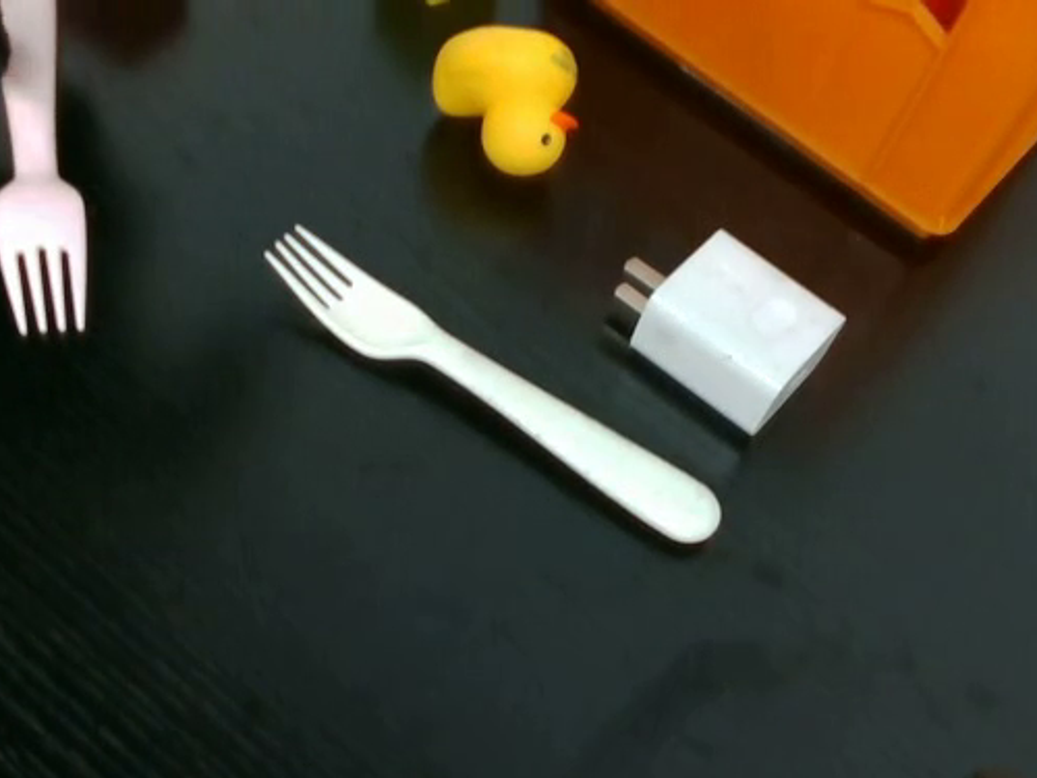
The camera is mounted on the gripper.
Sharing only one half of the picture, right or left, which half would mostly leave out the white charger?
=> left
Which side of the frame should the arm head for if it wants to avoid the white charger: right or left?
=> left
